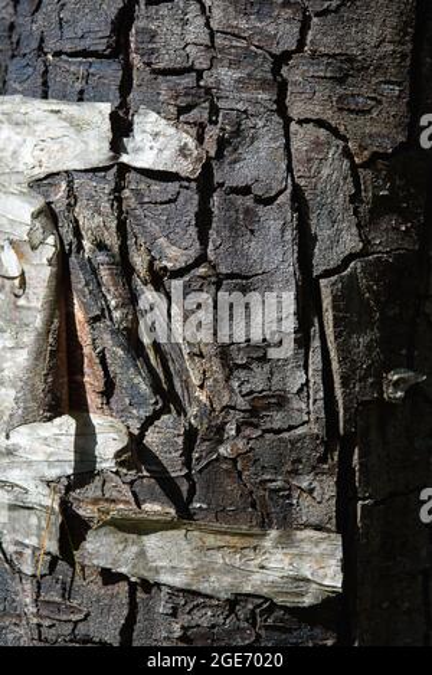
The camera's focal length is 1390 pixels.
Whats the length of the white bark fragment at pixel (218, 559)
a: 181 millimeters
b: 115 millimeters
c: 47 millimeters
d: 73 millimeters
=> b
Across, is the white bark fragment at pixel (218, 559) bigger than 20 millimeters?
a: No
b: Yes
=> b
